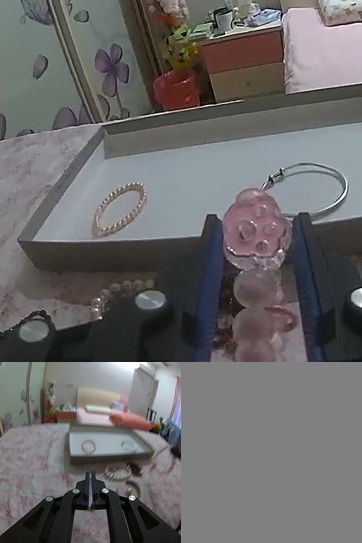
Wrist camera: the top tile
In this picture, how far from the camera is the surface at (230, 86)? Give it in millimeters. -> 2107mm
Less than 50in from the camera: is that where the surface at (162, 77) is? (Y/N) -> N
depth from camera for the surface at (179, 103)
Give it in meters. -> 2.114m
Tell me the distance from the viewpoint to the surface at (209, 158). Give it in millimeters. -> 400mm
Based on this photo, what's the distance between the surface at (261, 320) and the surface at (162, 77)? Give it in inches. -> 86.4in
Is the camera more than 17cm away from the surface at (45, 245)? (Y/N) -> Y
